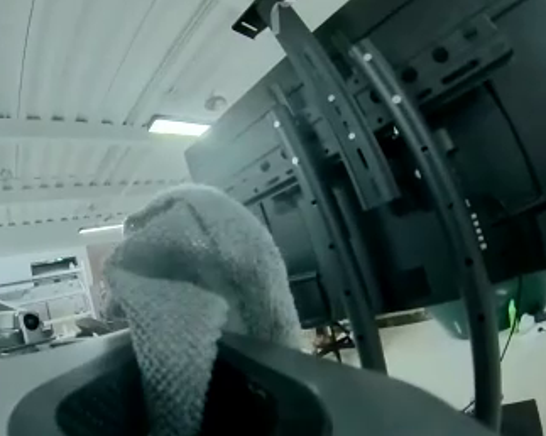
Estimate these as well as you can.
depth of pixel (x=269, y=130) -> 72.0 cm
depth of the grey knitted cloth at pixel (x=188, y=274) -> 8.9 cm
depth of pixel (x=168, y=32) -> 153.2 cm
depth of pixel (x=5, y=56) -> 88.0 cm
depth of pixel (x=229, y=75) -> 234.5 cm
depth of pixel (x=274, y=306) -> 10.6 cm
